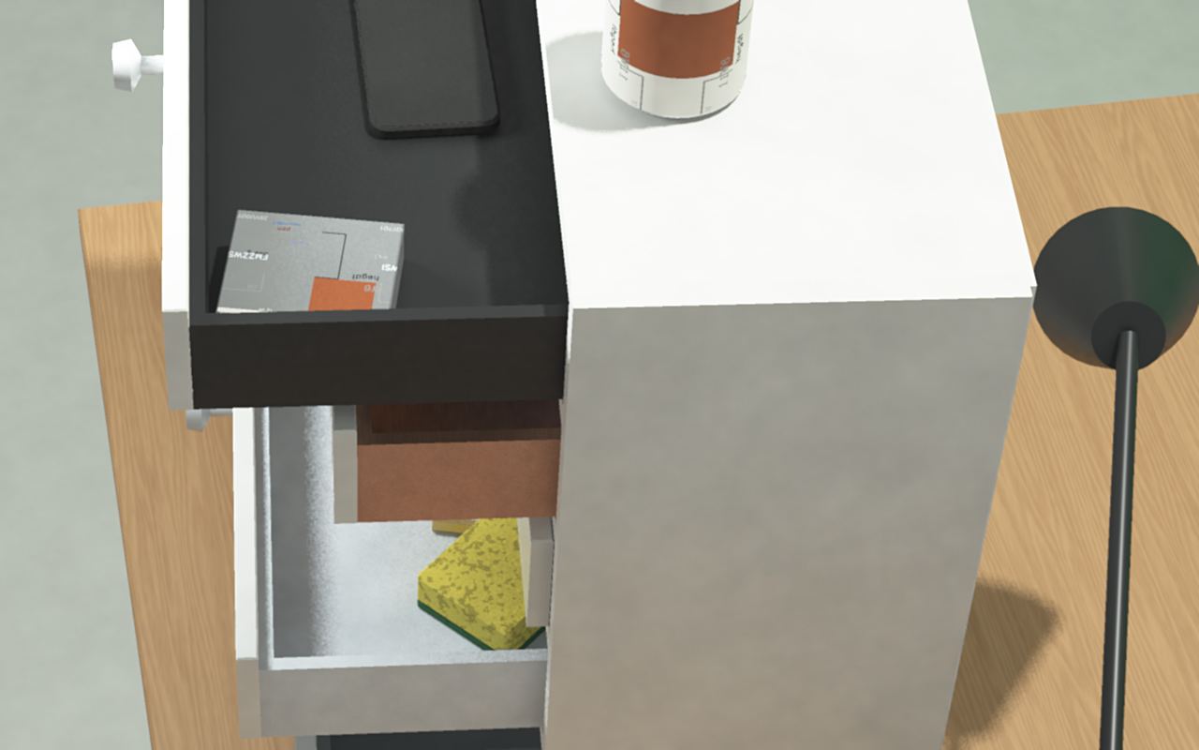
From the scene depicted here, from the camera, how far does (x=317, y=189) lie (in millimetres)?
1752

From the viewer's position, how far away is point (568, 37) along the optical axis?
1713mm

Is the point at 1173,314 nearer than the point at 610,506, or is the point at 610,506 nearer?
the point at 610,506

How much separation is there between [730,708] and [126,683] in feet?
4.754

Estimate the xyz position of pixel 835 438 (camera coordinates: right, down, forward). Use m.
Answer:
(0.118, 0.032, 1.663)

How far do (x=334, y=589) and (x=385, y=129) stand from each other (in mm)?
291

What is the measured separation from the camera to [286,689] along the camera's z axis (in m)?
1.812

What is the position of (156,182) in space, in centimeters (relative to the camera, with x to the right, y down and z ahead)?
(-48.5, -21.1, 363.9)

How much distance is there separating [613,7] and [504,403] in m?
0.243

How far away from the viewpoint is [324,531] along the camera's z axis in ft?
6.373

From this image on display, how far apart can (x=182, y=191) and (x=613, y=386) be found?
0.772 feet

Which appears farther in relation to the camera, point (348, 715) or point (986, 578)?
point (986, 578)

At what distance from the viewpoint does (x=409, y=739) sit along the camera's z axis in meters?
1.953

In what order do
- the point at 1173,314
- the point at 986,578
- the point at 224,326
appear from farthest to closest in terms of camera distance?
the point at 986,578, the point at 1173,314, the point at 224,326

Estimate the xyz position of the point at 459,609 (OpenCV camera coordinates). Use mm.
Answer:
(-79, 133, 1878)

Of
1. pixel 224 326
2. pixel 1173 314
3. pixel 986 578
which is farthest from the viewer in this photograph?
pixel 986 578

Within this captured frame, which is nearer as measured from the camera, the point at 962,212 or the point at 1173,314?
the point at 962,212

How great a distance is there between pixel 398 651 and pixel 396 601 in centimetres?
3.6

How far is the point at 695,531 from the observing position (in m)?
1.706

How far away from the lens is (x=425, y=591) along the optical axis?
1.890 m

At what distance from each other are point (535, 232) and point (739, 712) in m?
0.294

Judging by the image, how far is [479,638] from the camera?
1882mm

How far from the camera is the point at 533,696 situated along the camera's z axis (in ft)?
6.021
